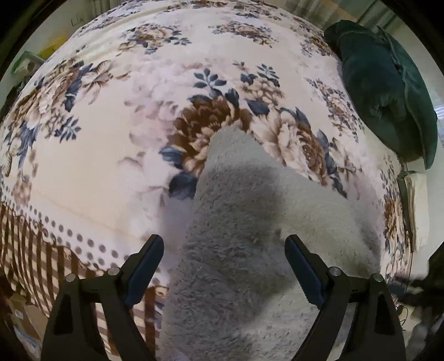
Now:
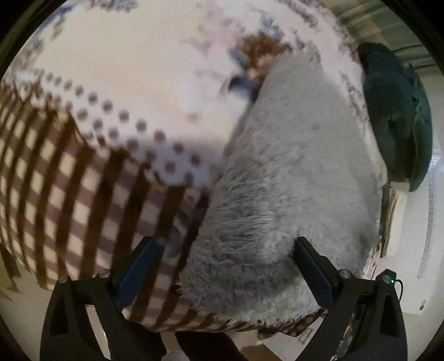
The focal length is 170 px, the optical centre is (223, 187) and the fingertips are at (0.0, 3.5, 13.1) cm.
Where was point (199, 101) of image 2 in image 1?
[145, 221]
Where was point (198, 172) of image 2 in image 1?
[160, 276]
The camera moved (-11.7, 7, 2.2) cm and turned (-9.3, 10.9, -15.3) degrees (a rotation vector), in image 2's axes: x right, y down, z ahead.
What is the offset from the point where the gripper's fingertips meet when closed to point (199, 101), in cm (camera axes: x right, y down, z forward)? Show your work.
Same point in image 1: (145, 221)
Lens distortion: too large to triangulate
Depth ≈ 16.0 cm
Right of the camera ≈ -2.5 cm
Down from the camera ≈ -8.9 cm
From the fingertips = (right, down, depth) - fingertips = (-2.5, -8.9, 16.0) - (0.0, 3.5, 13.1) = (-2.5, -12.4, 2.9) cm
Between the fingers? no
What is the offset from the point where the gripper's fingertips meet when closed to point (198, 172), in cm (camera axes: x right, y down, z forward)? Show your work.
Same point in image 1: (160, 276)
Lens distortion: too large to triangulate
Depth ≈ 16.0 cm
Right of the camera = (x - centre x) · depth / focal length = (198 - 223) · 16.0 / 170 = -2.4 cm
Down from the camera = (y - centre y) · depth / focal length = (172 - 187) · 16.0 / 170 = -1.4 cm
From the fingertips = (right, down, depth) - fingertips = (-2.4, -1.4, 16.0) - (0.0, 3.5, 13.1) = (-2.4, -4.9, 2.9) cm
Between the fingers? no
